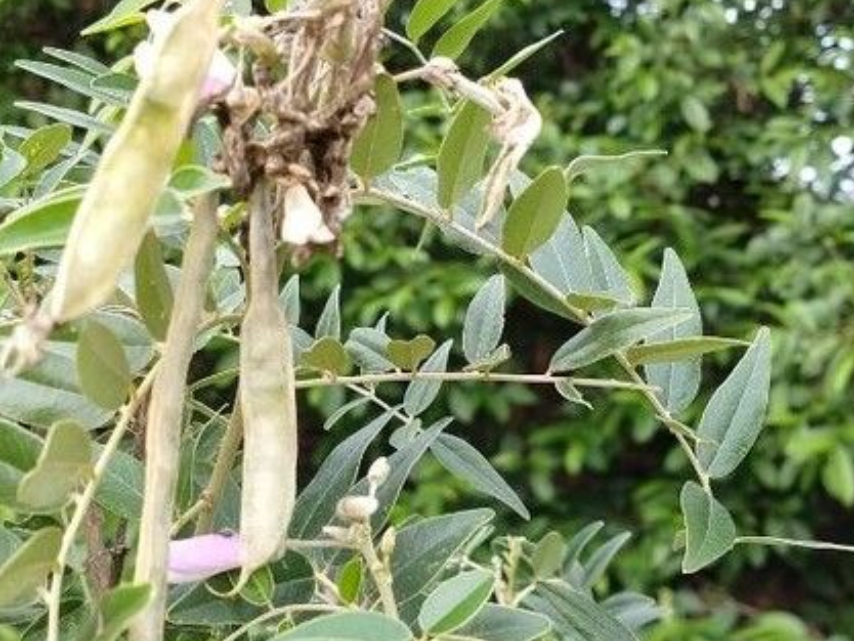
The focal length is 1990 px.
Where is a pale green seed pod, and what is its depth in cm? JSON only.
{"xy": [265, 400], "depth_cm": 29.9}
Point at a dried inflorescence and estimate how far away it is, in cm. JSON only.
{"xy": [314, 84], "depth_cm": 29.9}
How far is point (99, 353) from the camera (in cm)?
30.7
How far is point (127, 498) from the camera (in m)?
0.34
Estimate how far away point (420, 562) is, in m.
0.39
